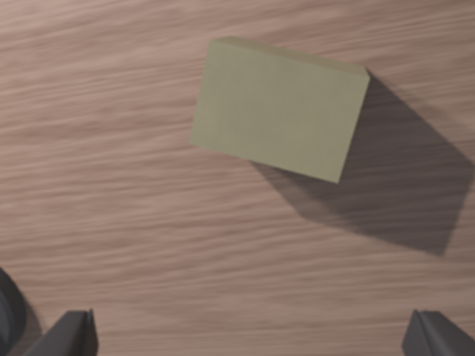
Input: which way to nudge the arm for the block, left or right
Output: Right.
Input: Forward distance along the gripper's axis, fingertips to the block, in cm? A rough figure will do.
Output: 17cm.
